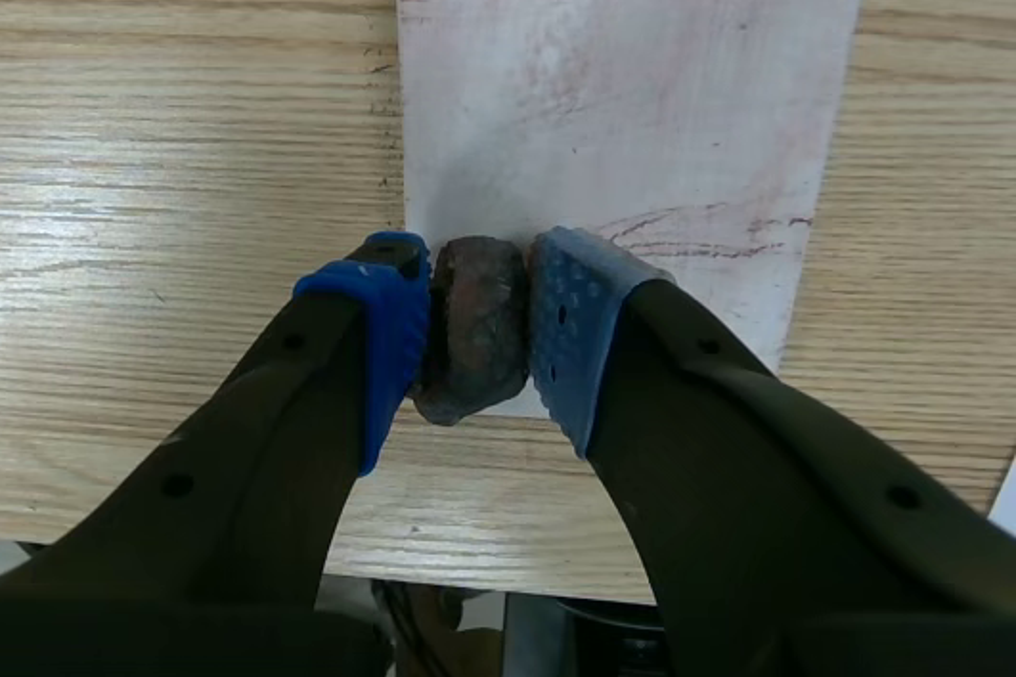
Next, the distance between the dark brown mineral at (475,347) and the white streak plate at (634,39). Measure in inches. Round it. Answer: 2 inches
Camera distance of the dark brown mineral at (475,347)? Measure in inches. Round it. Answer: 5 inches
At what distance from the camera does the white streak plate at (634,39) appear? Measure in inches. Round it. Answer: 4 inches
